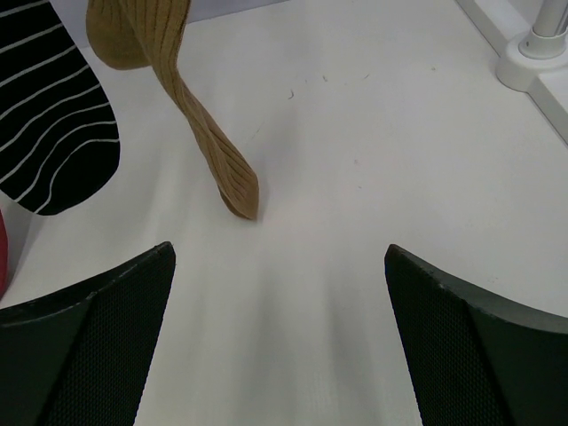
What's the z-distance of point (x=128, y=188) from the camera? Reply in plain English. Looking through the camera, point (x=128, y=188) is about 350mm away.
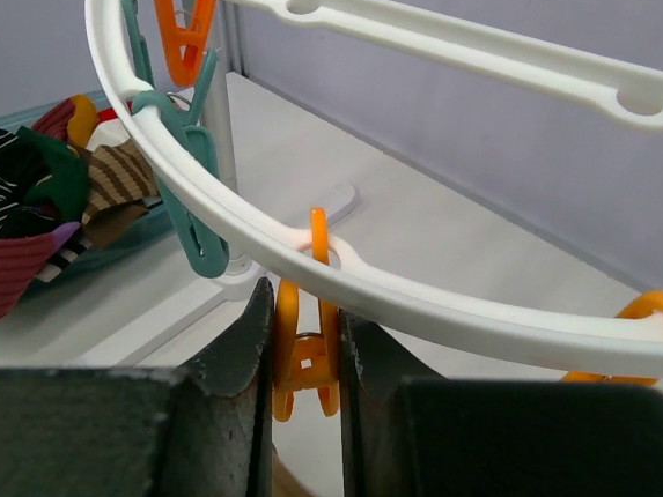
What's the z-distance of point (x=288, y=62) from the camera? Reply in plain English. Looking through the camera, point (x=288, y=62) is about 748mm away.
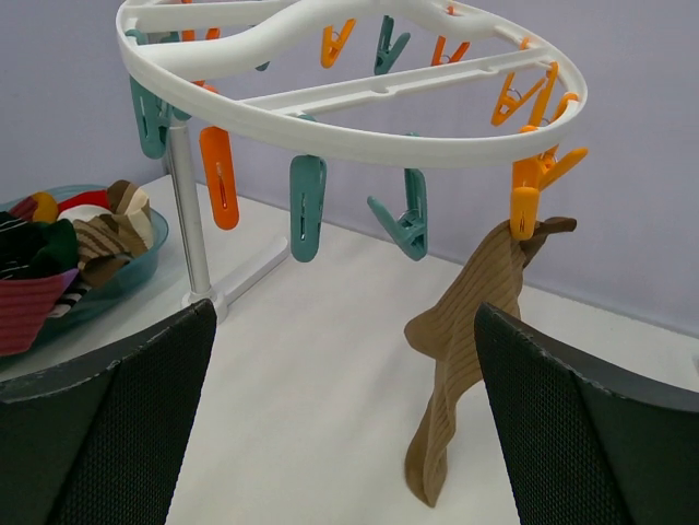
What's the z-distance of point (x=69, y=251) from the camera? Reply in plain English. Looking through the camera, point (x=69, y=251) is about 475mm away.
